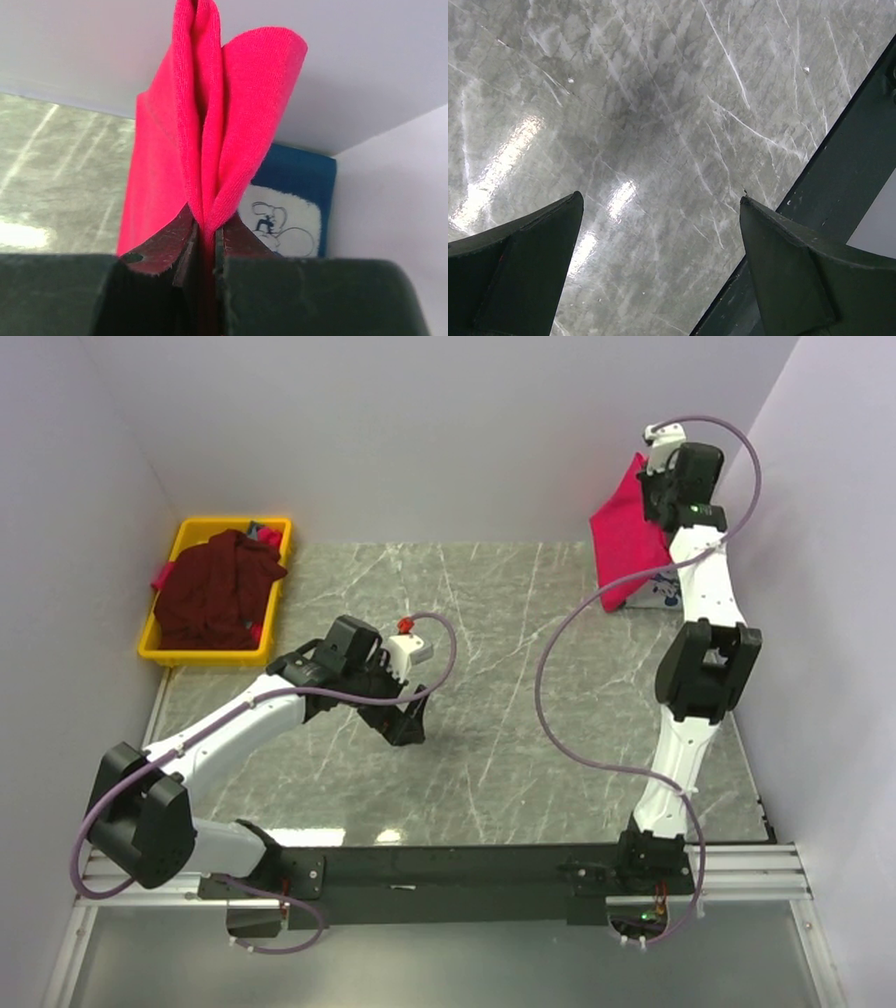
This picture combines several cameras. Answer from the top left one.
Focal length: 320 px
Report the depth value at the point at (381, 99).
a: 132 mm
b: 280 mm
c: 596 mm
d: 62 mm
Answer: b
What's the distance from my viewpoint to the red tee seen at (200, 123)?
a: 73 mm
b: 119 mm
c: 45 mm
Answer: b
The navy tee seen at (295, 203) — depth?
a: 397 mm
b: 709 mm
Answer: a
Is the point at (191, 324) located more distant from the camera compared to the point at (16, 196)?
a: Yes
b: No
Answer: b
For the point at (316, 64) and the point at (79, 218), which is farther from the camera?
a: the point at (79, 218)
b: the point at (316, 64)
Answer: a
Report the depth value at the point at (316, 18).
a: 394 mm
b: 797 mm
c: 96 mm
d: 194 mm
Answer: d
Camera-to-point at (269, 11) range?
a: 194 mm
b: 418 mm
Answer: a
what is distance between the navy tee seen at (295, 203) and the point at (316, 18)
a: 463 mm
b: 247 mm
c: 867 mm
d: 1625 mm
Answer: b
